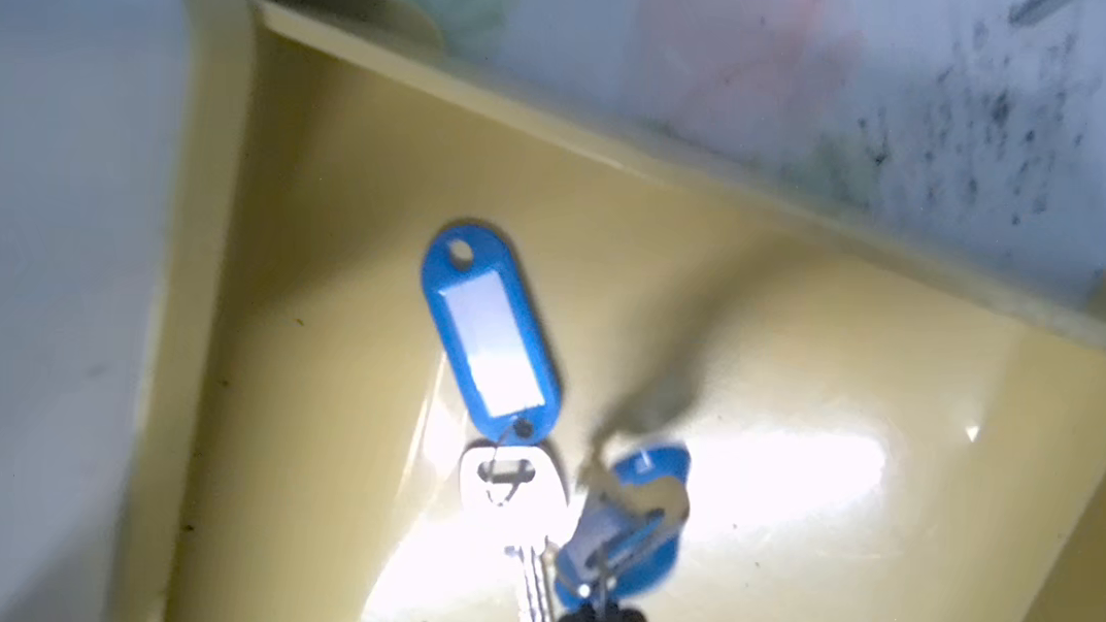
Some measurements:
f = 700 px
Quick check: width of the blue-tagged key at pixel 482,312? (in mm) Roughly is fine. My estimate is 22 mm.
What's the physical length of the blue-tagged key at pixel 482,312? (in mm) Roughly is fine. Somewhere around 49 mm.
